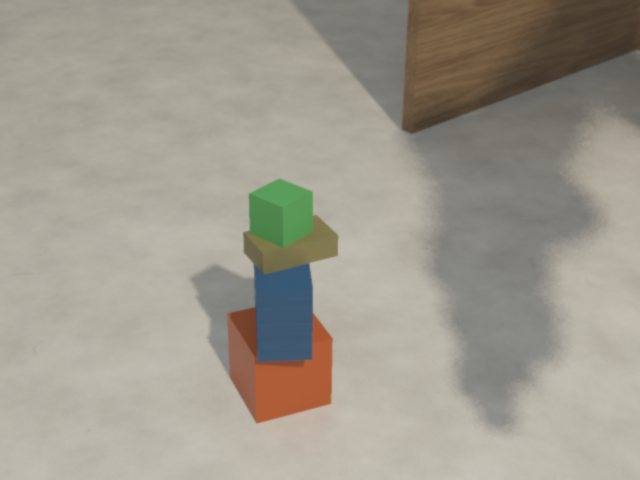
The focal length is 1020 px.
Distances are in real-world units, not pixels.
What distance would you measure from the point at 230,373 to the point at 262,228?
0.12m

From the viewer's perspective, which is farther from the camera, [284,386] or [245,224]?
[245,224]

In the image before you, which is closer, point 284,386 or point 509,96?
point 284,386

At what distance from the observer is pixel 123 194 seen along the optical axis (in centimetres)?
87.5

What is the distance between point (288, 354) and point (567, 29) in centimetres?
65.6

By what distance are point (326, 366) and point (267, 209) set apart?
10.9cm

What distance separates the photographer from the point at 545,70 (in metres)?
1.10

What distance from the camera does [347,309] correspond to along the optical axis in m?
0.72

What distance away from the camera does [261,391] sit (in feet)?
1.98

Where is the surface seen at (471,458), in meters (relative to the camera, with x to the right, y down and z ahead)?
(0.087, 0.126, 0.589)

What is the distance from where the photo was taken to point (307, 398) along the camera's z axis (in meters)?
0.62

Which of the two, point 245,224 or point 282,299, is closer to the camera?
point 282,299

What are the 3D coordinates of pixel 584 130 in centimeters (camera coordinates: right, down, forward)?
(26.1, -10.8, 100.6)

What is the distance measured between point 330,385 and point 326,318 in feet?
0.32

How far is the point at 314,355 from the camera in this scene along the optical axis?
607 millimetres

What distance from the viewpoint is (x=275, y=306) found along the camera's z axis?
1.861 feet

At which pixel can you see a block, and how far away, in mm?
(294,251), 578 mm

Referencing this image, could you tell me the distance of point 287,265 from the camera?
58.0 centimetres
